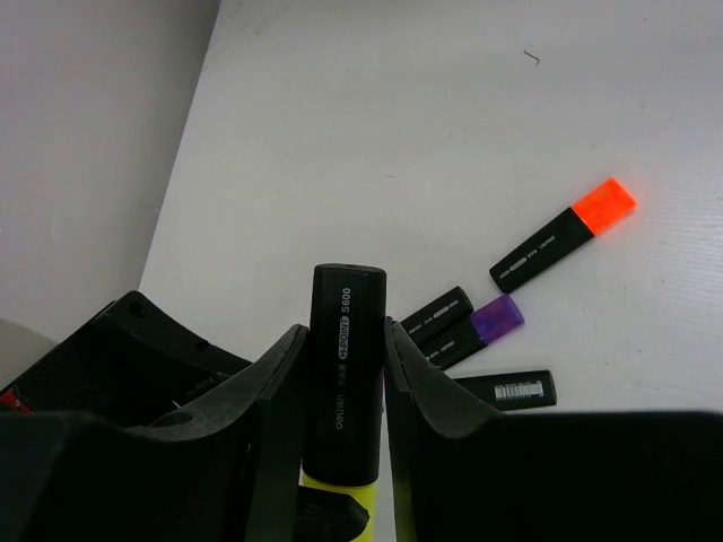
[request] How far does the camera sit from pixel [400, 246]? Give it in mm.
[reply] 400
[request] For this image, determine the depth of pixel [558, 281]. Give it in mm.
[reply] 316
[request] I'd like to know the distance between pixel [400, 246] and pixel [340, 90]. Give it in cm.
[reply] 20.0
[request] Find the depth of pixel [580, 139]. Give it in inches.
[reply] 12.8
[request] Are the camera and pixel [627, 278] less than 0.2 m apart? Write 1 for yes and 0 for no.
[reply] 0
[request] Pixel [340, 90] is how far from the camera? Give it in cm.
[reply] 48.0
